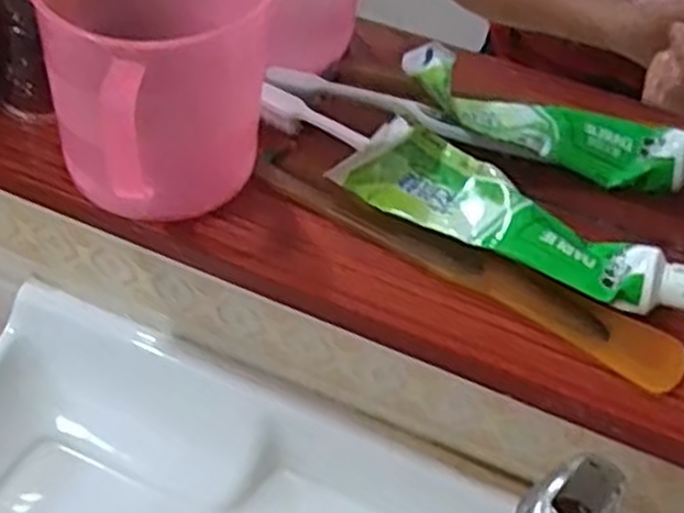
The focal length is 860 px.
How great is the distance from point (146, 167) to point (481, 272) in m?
0.143

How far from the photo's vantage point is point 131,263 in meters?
0.582

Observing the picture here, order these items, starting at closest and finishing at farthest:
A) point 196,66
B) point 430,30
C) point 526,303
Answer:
point 196,66
point 526,303
point 430,30

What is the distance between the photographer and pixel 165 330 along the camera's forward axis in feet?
2.015

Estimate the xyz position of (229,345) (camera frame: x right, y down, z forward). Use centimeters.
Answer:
(-7.8, 6.1, 58.7)

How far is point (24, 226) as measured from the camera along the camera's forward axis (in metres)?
0.609

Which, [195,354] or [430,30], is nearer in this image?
[195,354]

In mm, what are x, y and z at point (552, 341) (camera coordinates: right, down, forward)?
(82, 33, 344)

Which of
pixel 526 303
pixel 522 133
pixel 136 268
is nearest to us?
pixel 526 303

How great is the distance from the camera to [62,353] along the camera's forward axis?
0.622 m

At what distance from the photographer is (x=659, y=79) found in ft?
1.890

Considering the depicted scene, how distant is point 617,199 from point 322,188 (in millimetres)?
136

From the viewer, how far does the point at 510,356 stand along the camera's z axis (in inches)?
13.54

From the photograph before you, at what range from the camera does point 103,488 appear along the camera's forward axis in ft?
1.928

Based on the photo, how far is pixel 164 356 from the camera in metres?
0.622

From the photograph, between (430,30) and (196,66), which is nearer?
(196,66)

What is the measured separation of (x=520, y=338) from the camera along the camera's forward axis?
345mm

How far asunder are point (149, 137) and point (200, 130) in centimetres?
2.4

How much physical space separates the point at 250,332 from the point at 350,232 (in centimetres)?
22.7

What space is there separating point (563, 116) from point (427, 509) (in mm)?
313

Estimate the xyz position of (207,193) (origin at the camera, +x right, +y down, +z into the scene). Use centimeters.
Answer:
(-5.7, -2.7, 36.3)

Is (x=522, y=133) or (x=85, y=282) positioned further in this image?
(x=85, y=282)
